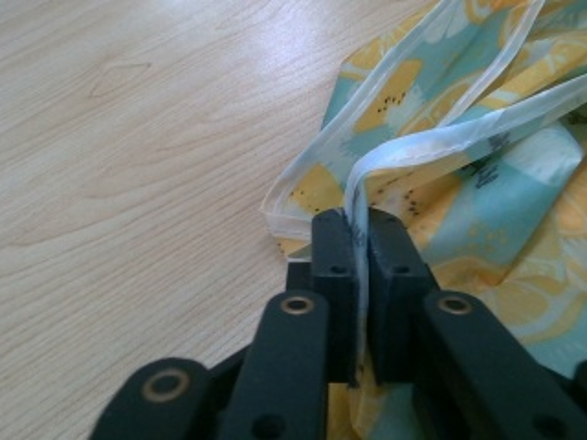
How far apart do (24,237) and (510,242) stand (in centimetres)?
16.3

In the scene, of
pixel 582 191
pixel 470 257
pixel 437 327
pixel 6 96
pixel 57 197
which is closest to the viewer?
pixel 437 327

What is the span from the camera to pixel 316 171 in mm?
124

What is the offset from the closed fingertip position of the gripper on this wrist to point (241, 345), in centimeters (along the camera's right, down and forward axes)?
(-3.1, 3.0, 0.7)

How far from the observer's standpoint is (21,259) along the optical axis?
5.67 inches

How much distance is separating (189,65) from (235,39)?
2.6 centimetres

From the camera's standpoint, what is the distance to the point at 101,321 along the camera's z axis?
5.08 inches

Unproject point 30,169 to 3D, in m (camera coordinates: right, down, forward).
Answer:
(-0.106, -0.020, 0.165)

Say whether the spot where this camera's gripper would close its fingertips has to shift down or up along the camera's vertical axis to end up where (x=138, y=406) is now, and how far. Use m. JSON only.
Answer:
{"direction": "down", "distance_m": 0.017}

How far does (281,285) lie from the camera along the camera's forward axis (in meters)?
0.128

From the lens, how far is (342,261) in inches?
3.23

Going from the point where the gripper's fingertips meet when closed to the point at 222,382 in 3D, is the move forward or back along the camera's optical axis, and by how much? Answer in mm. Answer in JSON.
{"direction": "back", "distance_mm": 51}

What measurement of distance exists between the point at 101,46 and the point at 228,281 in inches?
5.83

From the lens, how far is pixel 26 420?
117 millimetres

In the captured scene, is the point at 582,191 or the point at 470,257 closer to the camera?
the point at 470,257

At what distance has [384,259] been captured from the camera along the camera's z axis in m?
0.080

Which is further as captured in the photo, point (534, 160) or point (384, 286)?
point (534, 160)

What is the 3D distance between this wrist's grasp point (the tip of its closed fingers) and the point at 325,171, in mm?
26

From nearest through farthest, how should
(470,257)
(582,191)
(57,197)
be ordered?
(470,257), (582,191), (57,197)

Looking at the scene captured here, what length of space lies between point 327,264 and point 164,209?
0.285ft

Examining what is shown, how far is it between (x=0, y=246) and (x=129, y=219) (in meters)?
0.047

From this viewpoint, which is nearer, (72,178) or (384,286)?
(384,286)

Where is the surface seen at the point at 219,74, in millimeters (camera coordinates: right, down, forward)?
(-34, -67, 183)

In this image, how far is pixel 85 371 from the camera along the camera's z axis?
0.399 ft

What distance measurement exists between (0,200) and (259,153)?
0.102m

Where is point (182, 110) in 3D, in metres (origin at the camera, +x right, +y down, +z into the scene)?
(-0.047, -0.047, 0.173)

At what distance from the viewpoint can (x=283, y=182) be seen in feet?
0.416
